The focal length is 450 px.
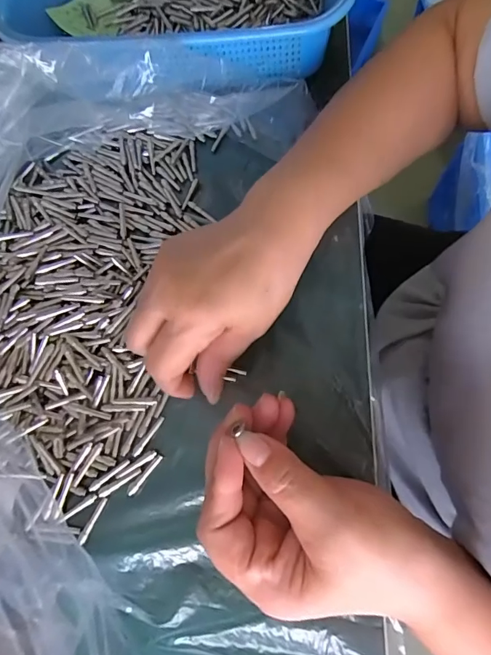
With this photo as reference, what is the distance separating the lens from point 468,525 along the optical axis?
26.4cm

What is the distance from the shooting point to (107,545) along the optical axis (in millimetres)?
290

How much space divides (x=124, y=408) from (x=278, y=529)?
0.419ft

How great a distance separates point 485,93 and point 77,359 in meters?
0.314

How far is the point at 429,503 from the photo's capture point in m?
0.397

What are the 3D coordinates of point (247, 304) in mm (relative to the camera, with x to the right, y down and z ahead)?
(1, -15, 253)

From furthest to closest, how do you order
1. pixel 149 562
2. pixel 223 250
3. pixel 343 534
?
pixel 149 562
pixel 223 250
pixel 343 534

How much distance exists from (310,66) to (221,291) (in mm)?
230

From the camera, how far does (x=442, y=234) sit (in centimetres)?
54.5

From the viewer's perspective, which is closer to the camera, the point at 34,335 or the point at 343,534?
the point at 343,534

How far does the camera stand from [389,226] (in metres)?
0.568

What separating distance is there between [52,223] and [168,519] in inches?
9.00

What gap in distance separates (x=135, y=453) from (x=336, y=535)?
0.144 meters

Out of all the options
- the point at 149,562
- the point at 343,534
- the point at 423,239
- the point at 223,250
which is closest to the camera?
the point at 343,534

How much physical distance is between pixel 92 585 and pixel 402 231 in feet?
1.612

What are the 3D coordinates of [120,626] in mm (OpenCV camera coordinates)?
(-69, 163, 271)

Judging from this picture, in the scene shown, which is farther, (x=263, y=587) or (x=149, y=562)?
(x=149, y=562)

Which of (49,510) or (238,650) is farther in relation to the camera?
(49,510)

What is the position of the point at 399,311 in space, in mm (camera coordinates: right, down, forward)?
(153, -19, 445)

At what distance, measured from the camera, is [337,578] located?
0.709 feet

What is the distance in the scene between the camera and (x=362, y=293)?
31.5cm

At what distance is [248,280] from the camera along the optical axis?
0.808 ft

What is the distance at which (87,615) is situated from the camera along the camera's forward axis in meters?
0.273
